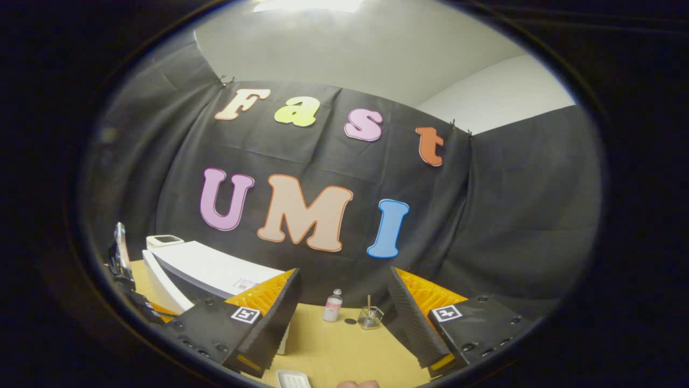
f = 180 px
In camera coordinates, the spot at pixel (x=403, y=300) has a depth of 9.5 cm.
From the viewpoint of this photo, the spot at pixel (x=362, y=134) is 85.7 cm away.
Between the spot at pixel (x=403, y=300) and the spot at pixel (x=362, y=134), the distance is 89.4 cm.
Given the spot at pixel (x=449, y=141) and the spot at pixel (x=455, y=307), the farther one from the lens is the spot at pixel (x=449, y=141).
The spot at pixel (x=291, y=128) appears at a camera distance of 80.3 cm.
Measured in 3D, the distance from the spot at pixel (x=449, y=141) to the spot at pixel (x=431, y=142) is 14.8 cm.
